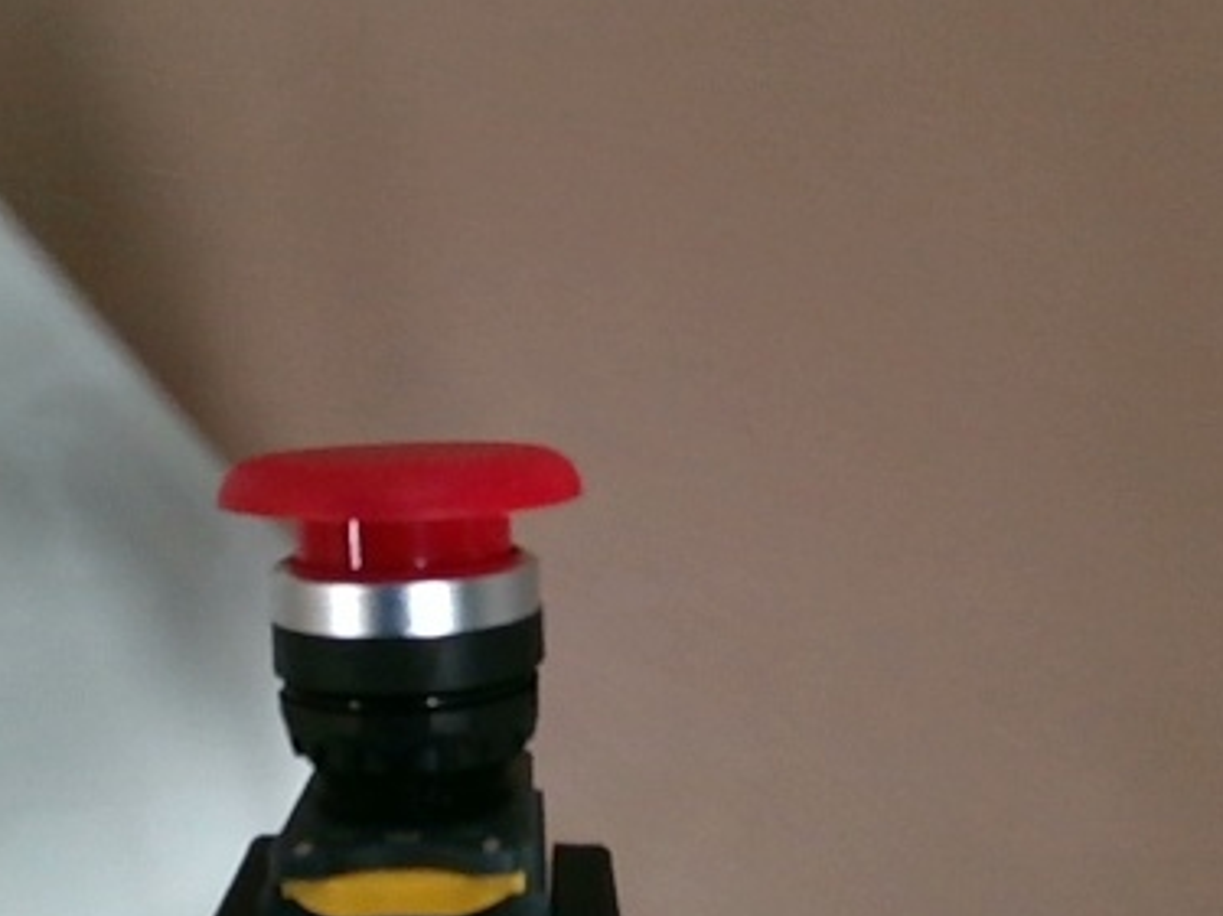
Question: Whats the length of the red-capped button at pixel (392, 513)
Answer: Along its longest axis, the red-capped button at pixel (392, 513) measures 0.031 meters.

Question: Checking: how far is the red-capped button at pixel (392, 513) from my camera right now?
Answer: The distance from the camera to the red-capped button at pixel (392, 513) is 0.131 meters.

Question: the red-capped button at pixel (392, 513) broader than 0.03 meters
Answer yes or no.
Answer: no

